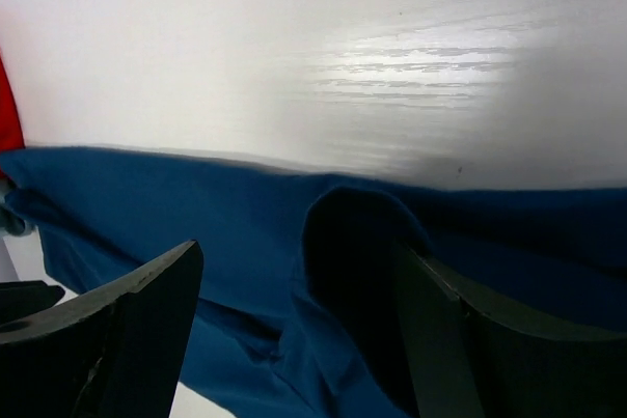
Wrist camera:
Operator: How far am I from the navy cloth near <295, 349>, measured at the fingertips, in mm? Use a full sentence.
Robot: The navy cloth near <295, 349> sits 88 millimetres from the gripper's fingertips.
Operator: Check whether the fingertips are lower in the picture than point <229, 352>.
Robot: No.
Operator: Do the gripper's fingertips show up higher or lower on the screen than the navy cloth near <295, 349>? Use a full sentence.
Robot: In the photo, the gripper's fingertips appear higher than the navy cloth near <295, 349>.
